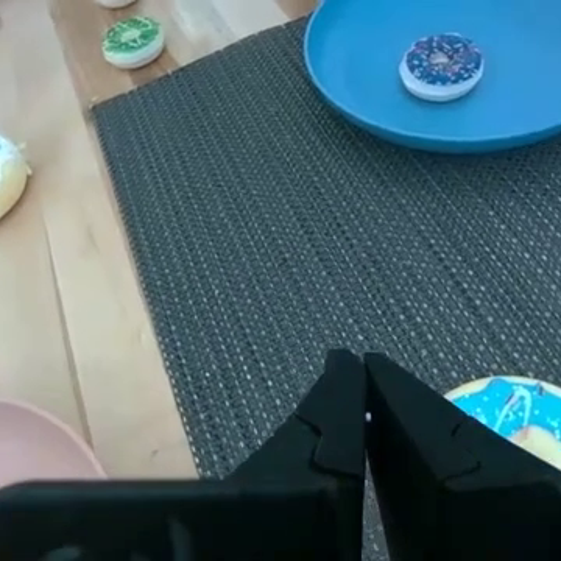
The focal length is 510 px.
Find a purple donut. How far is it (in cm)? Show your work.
Location: (444, 67)
Opposite edges: (401, 78), (482, 58)
Apparent span = sqrt((482 - 401)^2 + (78 - 58)^2) = 83 px
True span ≈ 5.0 cm
Distance = focal length * true span / apparent span = 510 * 5.0 / 83 = 30.7 cm
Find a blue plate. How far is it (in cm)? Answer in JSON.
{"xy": [515, 116], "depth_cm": 30.0}
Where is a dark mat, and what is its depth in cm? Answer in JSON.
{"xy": [282, 251], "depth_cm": 28.4}
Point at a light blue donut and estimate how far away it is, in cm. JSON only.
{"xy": [533, 421], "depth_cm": 19.6}
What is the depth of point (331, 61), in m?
0.34
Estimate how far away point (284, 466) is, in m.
0.06
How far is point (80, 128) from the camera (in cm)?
37.0
